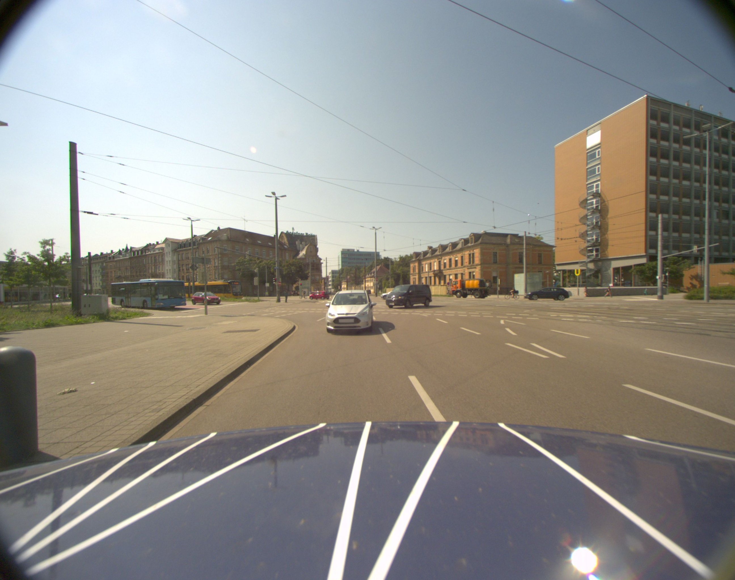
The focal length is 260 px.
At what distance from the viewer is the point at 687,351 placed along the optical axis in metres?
6.61

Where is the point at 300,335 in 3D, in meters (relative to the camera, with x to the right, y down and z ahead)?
(-2.63, 1.62, 9.87)

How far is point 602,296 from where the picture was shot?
39.7 m

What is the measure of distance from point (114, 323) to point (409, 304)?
18.6m

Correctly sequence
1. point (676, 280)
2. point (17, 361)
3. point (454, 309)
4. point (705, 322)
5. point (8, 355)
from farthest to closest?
1. point (676, 280)
2. point (454, 309)
3. point (705, 322)
4. point (8, 355)
5. point (17, 361)

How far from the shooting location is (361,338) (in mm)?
8986

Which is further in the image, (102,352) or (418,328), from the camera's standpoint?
(418,328)

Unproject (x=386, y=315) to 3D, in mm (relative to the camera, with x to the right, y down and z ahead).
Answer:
(1113, 1417, 15963)

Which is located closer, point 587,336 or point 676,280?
point 587,336

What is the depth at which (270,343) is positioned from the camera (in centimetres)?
800

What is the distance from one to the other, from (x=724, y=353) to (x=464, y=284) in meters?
37.0

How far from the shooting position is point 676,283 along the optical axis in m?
49.0

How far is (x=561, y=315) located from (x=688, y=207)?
233 feet

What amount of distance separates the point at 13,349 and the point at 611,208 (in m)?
81.3

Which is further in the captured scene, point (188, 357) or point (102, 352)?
point (102, 352)

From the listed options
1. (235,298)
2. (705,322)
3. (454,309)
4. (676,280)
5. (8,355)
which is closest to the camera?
(8,355)

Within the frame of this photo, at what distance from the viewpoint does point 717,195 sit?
5685 cm

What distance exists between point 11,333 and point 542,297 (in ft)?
135

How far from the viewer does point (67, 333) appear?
1069 centimetres

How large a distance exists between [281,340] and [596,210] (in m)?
76.1

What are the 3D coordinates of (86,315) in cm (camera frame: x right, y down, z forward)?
(-1619, 128, 1477)

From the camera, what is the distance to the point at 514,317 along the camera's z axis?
1459 centimetres

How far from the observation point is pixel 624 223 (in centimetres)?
5327
